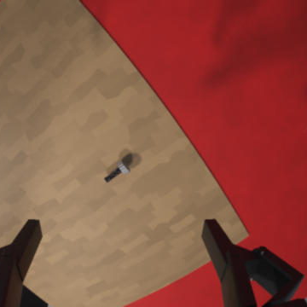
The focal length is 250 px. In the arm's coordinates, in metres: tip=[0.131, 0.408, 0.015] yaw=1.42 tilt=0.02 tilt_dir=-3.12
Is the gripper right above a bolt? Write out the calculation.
Bolt: pixel (118, 171)
Where the gripper would land: (122, 165)
Error right in the picture: about -0.004 m
Error up in the picture: about -0.008 m
Picture right, in the arm's axes = (cos(yaw), sin(yaw)) = (cos(1.42), sin(1.42)) = (0.150, 0.989)
Picture up, in the arm's axes = (-sin(yaw), cos(yaw)) = (-0.989, 0.150)
Move = error right * picture right + error up * picture up = -0.004 * (0.150, 0.989) + (-0.008) * (-0.989, 0.150) = (0.007, -0.005) m
Goal = tip + move = (0.131, 0.408) + (0.007, -0.005) = (0.138, 0.403) m
Length of the move = sqrt(0.007^2 + (-0.005)^2) = 0.009 m
Lined up (within 0.02 m)? 0.009 < 0.02, so yes
